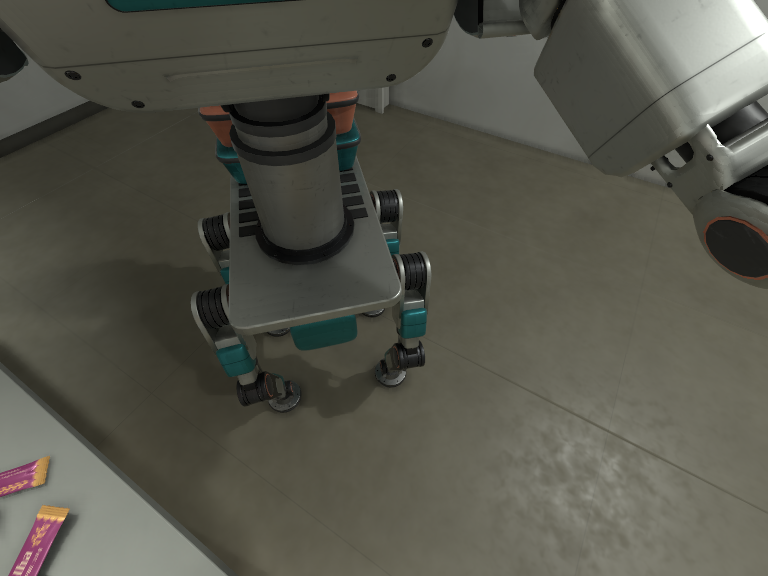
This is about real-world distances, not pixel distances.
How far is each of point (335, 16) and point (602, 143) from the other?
0.956ft

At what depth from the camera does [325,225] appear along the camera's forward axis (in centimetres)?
66.3

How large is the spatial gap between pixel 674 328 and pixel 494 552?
957 millimetres

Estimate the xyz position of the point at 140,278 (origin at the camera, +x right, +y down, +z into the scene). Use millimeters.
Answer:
(-911, -36, 1384)

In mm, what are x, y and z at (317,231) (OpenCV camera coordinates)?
(-119, -101, 661)

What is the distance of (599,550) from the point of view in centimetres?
88.3

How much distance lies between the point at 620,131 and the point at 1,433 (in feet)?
2.017

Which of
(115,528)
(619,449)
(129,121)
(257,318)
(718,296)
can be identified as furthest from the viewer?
(129,121)

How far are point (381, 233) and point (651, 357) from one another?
40.69 inches

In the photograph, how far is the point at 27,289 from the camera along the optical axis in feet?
4.430

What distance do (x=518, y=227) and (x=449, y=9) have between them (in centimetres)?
129.7

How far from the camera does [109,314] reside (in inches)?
50.62

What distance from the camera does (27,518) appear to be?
28.0cm

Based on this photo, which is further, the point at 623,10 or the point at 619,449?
the point at 619,449

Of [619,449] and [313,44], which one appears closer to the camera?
[313,44]

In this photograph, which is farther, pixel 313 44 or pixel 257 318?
pixel 257 318

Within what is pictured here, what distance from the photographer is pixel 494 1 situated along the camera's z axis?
0.444 m

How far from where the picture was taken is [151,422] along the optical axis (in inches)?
41.79

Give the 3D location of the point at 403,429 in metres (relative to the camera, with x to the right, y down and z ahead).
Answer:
(0.055, 0.403, 1.053)

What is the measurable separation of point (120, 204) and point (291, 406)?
128.2cm

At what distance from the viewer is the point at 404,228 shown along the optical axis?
1555 millimetres

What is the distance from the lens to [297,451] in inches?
39.99

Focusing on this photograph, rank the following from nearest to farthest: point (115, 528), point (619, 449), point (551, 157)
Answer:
point (115, 528) < point (619, 449) < point (551, 157)
